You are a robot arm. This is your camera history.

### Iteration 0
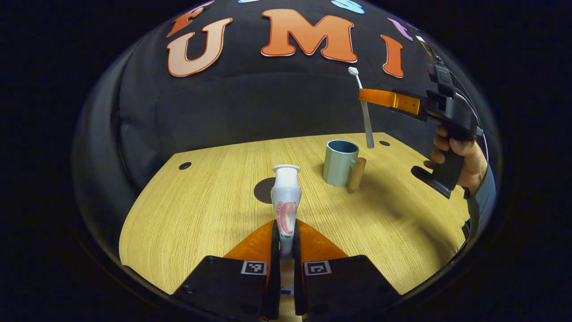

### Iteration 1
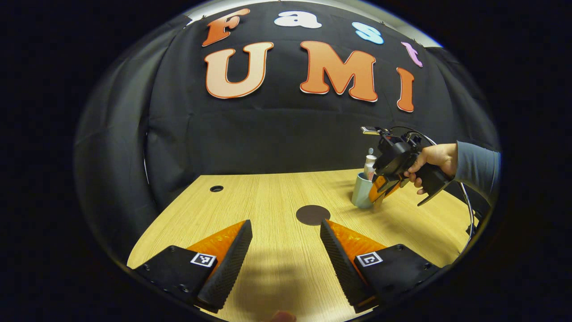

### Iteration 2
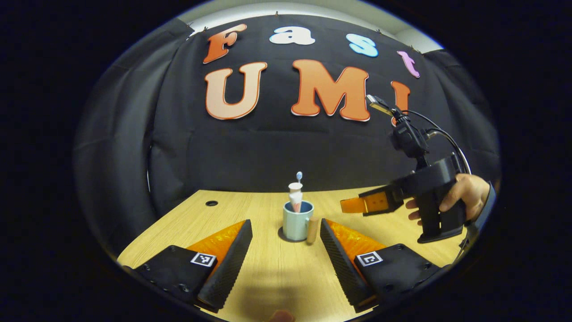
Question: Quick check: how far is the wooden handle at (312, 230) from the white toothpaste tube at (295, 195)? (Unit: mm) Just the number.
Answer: 108

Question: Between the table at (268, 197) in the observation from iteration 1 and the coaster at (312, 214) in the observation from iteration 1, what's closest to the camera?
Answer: coaster

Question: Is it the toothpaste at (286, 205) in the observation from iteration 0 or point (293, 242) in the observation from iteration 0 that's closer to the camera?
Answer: point (293, 242) in the observation from iteration 0

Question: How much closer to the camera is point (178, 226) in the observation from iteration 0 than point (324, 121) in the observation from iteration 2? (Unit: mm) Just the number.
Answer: 359

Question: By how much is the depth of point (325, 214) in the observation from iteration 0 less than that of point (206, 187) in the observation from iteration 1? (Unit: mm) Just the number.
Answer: 238

